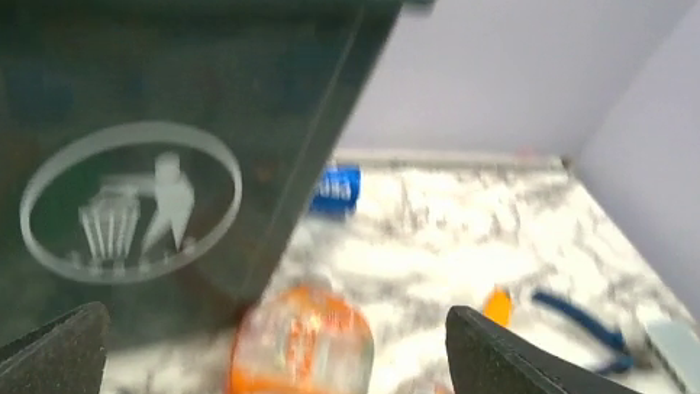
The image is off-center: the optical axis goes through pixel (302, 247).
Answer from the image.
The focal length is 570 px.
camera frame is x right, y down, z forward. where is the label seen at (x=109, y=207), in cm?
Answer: (-11.1, -2.3, 32.7)
